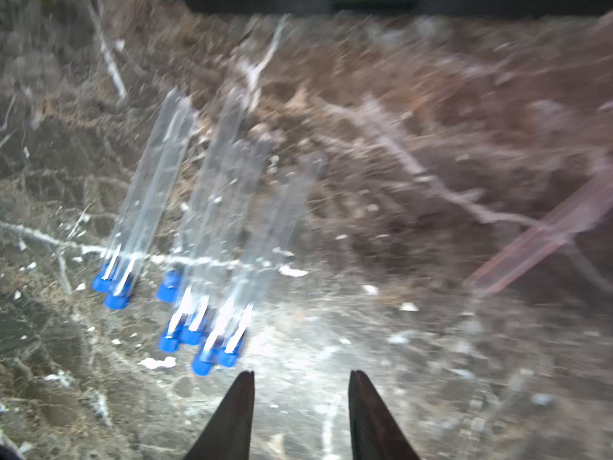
The spot at pixel column 59, row 200: less than 40 centimeters from camera?
[A] Yes
[B] No
Answer: A
Kindly provide the distance between the spot at pixel column 370, row 28 and the spot at pixel column 445, row 263.
[A] 30.6 centimeters
[B] 57.4 centimeters
[C] 16.3 centimeters
Answer: C
How far off is the spot at pixel column 445, row 263 from whoever took this picture?
[A] 121.0 centimeters
[B] 34.0 centimeters
[C] 64.1 centimeters
[D] 18.0 centimeters
Answer: D
Judging from the image, how far is the spot at pixel column 378, row 441 from the spot at pixel column 59, row 200?
[A] 4.7 centimeters
[B] 16.0 centimeters
[C] 8.7 centimeters
[D] 29.5 centimeters
Answer: D
Please tell me whether the spot at pixel column 280, row 429 or the spot at pixel column 378, row 441 is farther from the camera.
[A] the spot at pixel column 280, row 429
[B] the spot at pixel column 378, row 441
Answer: A
